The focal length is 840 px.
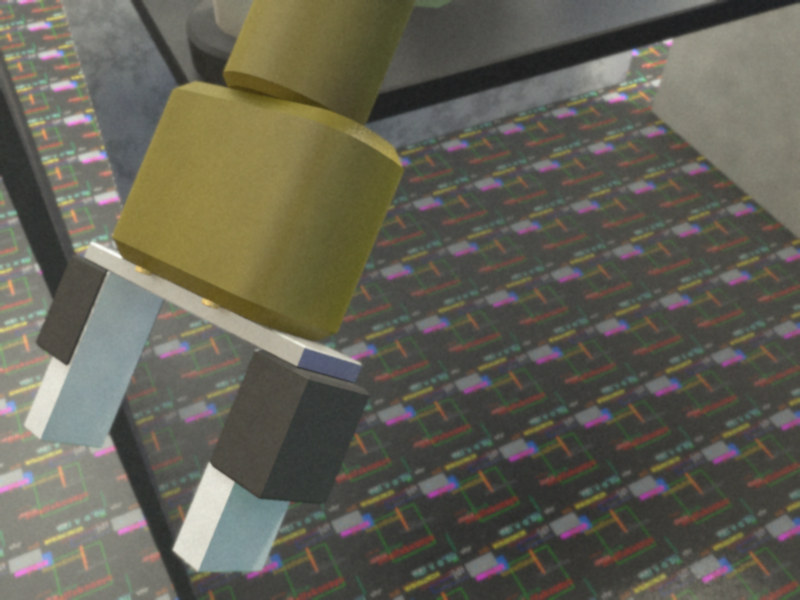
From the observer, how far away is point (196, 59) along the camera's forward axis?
25.72 inches

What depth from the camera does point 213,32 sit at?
0.647 metres

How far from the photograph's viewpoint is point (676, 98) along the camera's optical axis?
82.68 inches

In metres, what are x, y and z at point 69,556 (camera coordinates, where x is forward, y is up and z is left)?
(1.344, -0.410, 0.529)

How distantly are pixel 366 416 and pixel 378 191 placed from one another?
1331mm

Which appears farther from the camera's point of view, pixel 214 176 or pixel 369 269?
pixel 369 269

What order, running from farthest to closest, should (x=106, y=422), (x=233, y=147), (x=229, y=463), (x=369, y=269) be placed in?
(x=369, y=269)
(x=106, y=422)
(x=233, y=147)
(x=229, y=463)

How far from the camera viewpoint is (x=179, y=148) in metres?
0.250

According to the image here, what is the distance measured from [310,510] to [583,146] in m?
1.172

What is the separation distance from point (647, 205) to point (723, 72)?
0.349m

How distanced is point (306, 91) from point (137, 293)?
0.093 meters

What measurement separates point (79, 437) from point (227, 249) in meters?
0.098

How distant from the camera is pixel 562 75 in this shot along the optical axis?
216.0cm

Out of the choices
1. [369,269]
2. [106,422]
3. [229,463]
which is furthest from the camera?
[369,269]

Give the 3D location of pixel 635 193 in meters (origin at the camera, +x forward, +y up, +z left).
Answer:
(1.977, 0.251, -0.554)

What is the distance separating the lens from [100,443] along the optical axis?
0.284 meters

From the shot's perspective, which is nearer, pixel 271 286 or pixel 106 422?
pixel 271 286

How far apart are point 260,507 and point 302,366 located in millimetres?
42

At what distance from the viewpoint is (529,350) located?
1.652 m

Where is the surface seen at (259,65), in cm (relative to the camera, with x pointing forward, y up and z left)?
(23.4, 6.5, 3.9)

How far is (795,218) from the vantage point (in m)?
1.880

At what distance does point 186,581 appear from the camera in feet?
3.419
